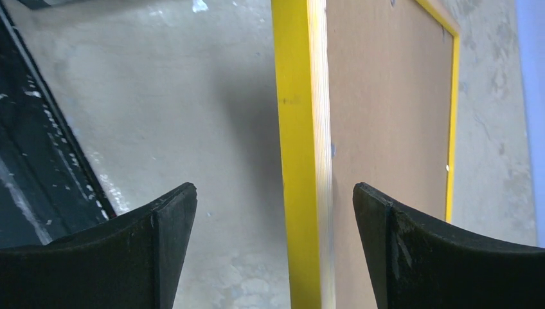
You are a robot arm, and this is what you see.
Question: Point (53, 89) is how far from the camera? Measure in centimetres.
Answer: Estimated at 29 cm.

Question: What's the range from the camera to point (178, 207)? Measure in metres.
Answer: Maybe 0.12 m.

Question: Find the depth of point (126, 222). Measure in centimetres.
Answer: Its depth is about 9 cm.

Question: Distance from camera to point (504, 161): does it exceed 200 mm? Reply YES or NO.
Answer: YES

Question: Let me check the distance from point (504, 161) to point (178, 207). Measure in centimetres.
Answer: Approximately 63 cm.

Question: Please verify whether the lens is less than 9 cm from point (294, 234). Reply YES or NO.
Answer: NO

